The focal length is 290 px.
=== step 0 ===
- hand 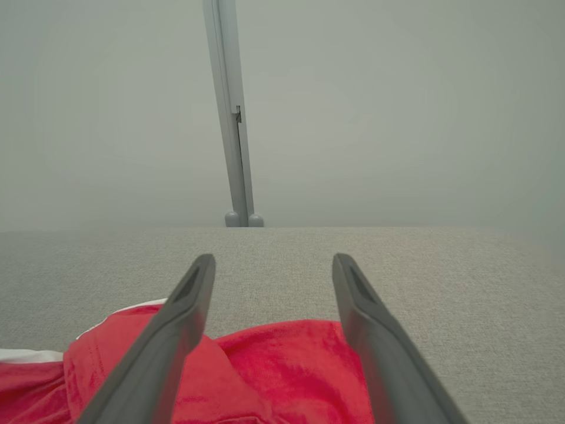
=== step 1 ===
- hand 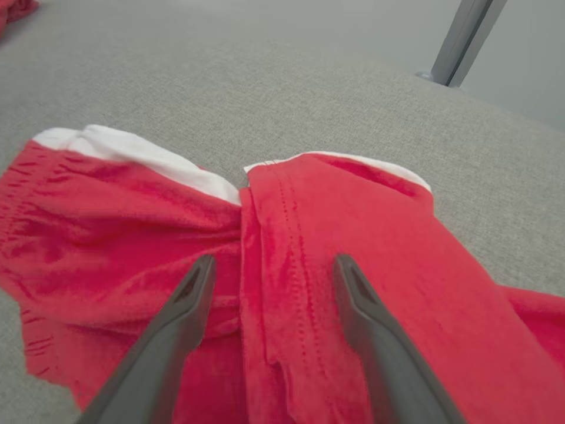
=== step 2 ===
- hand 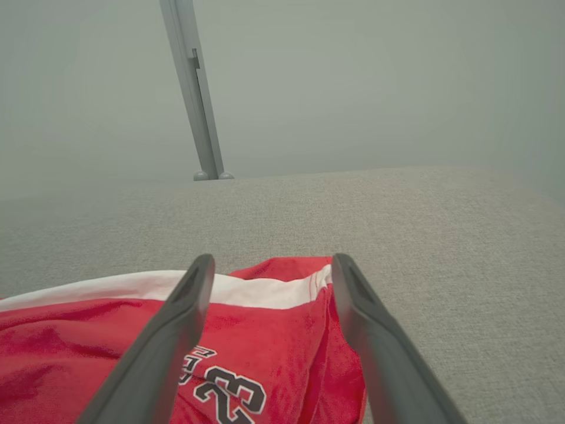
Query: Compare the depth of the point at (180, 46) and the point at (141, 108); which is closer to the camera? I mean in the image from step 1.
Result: the point at (141, 108)
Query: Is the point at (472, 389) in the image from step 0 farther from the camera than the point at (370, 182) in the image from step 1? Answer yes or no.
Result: yes
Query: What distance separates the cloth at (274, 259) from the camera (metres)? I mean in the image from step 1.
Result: around 0.107 metres
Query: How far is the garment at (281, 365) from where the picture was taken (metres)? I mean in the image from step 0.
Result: around 0.211 metres
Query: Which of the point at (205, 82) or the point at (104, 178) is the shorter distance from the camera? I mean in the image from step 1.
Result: the point at (104, 178)
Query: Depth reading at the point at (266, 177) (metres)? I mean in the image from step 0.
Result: around 0.716 metres
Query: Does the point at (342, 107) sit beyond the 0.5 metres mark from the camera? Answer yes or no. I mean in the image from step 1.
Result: no
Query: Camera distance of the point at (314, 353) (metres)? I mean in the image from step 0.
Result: around 0.215 metres
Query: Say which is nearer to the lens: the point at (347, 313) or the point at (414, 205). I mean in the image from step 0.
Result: the point at (347, 313)
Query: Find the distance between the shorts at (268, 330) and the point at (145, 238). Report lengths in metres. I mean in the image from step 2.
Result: around 0.187 metres
